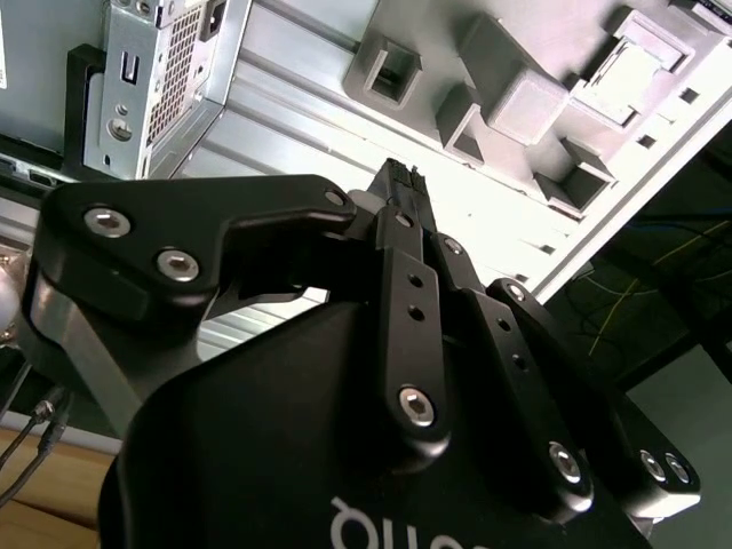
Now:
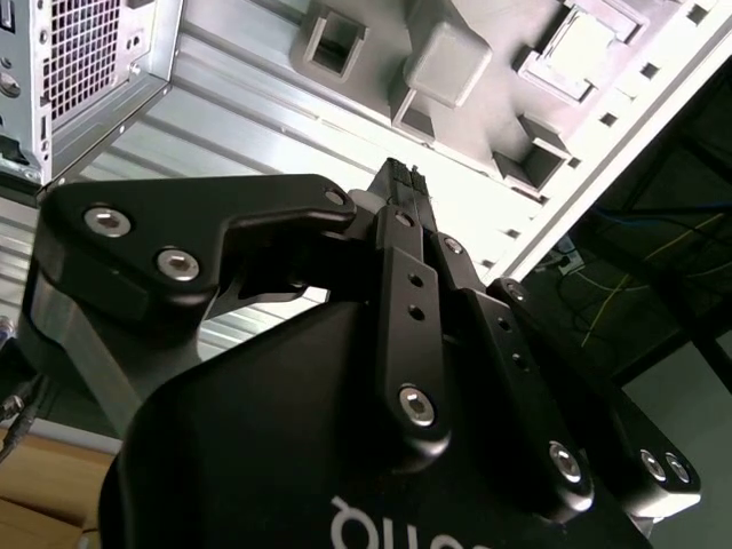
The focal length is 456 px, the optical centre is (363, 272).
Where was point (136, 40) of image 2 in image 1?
[200, 69]
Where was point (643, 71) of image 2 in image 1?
[682, 96]
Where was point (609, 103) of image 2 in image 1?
[648, 127]
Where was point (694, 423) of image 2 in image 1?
[703, 427]
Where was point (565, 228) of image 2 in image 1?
[599, 245]
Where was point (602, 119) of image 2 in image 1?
[640, 141]
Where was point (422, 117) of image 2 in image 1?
[469, 140]
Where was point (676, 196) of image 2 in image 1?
[686, 202]
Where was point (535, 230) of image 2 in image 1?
[570, 246]
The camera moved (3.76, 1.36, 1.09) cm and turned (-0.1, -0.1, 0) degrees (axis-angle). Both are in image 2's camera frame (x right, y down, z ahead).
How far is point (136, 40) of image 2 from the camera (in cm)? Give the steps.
In image 1: (200, 69)
Lens distortion: small
With the camera's turn undone = (200, 69) rotated by (0.1, 0.1, 0) degrees = (201, 68)
Disparity in x = 201 − 136 = 65 px
Pixels from centre = 201 − 363 = -162 px
Depth = (focal length × move right − pixels from centre × move ahead) / disparity = (456 × 3.76 − (-162) × 1.09) / 65 = (1714.56 − (-176.58)) / 65 = 1891.14 / 65 = 29.1 cm
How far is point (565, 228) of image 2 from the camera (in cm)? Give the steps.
In image 1: (599, 245)
Lens distortion: small
With the camera's turn undone = (599, 245) rotated by (0.1, 0.1, 0) degrees = (600, 244)
Disparity in x = 600 − 565 = 35 px
Pixels from centre = 600 − 363 = 237 px
Depth = (focal length × move right − pixels from centre × move ahead) / disparity = (456 × 3.76 − 237 × 1.09) / 35 = (1714.56 − 258.33) / 35 = 1456.23 / 35 = 41.6 cm
